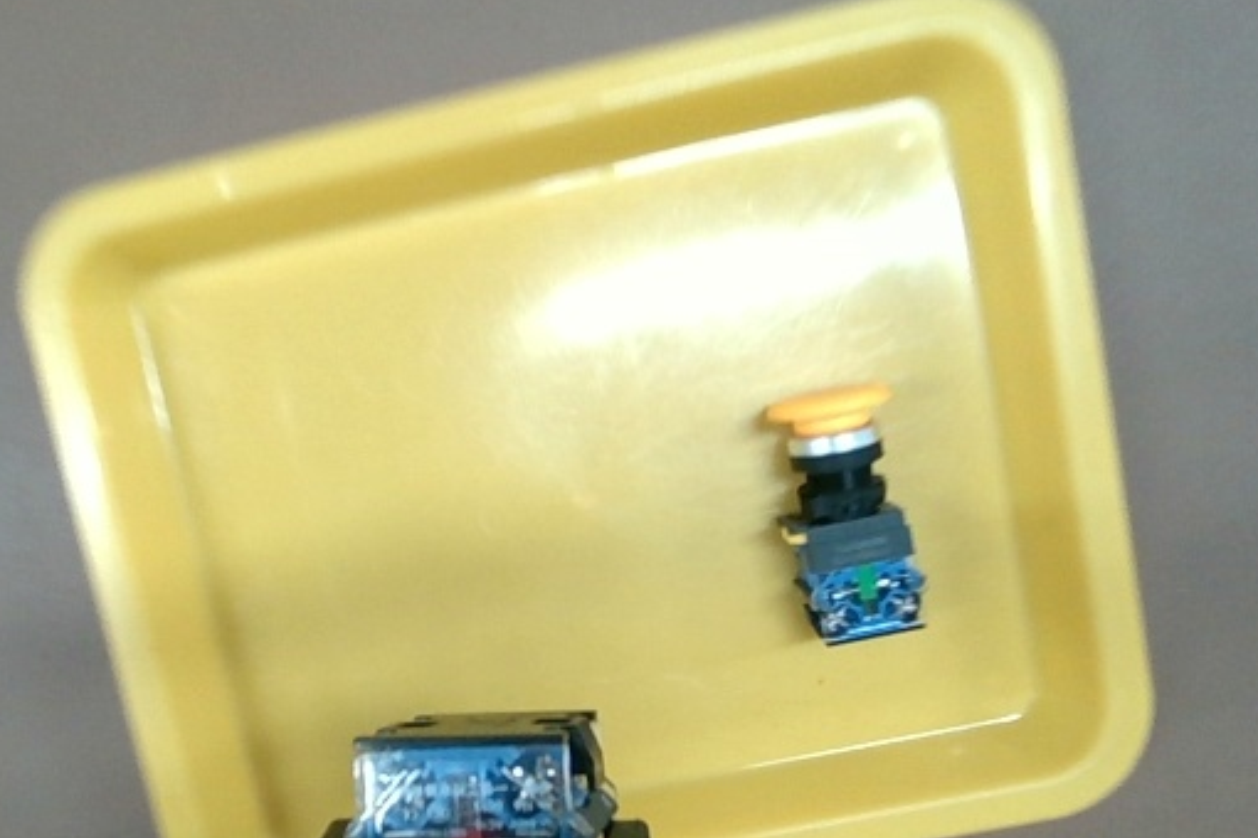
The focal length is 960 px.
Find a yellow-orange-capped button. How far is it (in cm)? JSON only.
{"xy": [844, 410], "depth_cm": 29.3}
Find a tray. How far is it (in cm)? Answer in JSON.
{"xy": [410, 385], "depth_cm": 33.2}
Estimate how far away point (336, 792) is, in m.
0.352
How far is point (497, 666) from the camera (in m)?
0.342
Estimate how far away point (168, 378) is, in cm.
33.7
